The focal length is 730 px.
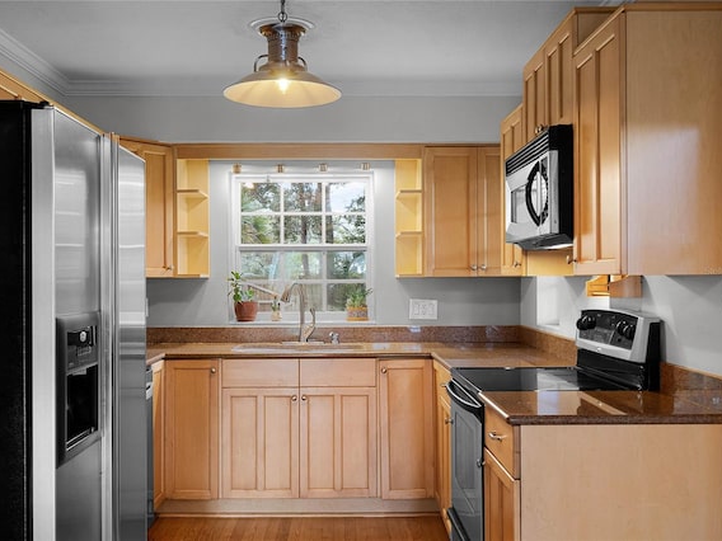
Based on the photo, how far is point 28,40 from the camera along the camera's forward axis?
3357 millimetres

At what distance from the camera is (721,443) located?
219 centimetres

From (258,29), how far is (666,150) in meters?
1.86

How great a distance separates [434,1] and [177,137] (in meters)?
1.83

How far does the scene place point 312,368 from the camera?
13.0 feet

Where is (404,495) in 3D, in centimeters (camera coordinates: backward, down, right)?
(-399, 123, 24)

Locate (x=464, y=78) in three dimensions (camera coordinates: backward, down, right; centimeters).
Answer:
(-409, -108, 58)

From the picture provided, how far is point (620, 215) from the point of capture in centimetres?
218

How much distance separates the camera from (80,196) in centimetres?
207

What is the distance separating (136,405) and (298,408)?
4.87 ft

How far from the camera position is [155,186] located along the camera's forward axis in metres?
4.15

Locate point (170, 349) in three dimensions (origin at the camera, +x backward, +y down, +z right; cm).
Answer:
(-413, 45, -109)

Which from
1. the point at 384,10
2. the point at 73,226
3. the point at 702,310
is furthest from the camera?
the point at 384,10

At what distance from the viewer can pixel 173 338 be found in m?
4.57

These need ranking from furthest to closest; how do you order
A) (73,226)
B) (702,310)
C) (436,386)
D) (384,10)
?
(436,386)
(384,10)
(702,310)
(73,226)

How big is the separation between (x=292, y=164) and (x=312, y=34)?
1.42m

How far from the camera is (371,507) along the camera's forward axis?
403 centimetres

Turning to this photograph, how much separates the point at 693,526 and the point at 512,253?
1.59 metres

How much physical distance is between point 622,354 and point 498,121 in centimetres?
192

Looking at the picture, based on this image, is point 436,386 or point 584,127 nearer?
point 584,127

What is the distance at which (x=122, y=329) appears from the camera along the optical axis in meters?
2.38

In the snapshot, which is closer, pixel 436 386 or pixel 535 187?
pixel 535 187

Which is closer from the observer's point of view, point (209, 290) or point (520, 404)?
point (520, 404)
